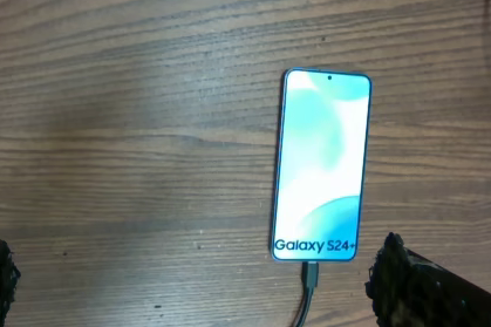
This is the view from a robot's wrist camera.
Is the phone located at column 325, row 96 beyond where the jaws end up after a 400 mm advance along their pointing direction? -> no
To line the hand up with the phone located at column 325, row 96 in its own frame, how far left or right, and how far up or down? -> 102 mm right, 41 mm down
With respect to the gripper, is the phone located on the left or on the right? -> right
